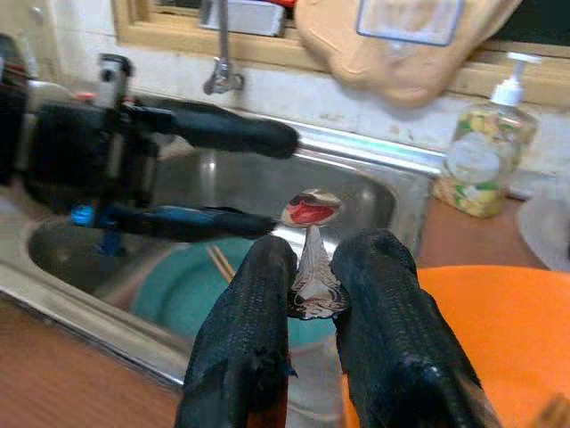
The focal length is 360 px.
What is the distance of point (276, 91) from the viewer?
62.9 centimetres

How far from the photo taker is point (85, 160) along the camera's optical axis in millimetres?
161

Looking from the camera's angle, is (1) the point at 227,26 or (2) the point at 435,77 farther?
(1) the point at 227,26

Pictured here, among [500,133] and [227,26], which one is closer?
[500,133]

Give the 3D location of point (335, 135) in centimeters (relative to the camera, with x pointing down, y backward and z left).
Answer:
(-12.3, -59.4, -8.7)

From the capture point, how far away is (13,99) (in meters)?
0.16

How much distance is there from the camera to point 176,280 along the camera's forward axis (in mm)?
436

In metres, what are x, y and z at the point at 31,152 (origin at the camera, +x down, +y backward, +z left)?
(-0.026, -0.161, 0.114)

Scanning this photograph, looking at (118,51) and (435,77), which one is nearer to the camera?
(435,77)

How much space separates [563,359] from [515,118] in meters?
0.27

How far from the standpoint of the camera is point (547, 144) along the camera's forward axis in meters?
0.48

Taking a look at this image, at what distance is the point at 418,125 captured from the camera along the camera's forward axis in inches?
21.52

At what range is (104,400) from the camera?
20.8cm

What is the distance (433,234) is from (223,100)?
0.46 m

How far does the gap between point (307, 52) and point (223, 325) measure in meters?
0.60

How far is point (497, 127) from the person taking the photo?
1.285 feet

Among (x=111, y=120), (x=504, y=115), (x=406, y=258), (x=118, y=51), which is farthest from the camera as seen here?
(x=118, y=51)

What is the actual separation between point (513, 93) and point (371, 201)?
204 millimetres

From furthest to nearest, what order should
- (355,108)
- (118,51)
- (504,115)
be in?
(118,51)
(355,108)
(504,115)

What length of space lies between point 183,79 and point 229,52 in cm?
14.7

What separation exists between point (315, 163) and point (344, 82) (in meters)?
0.14

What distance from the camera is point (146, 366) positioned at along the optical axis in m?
0.22

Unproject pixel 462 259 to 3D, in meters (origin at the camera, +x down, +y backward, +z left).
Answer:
(0.050, -0.359, -0.182)
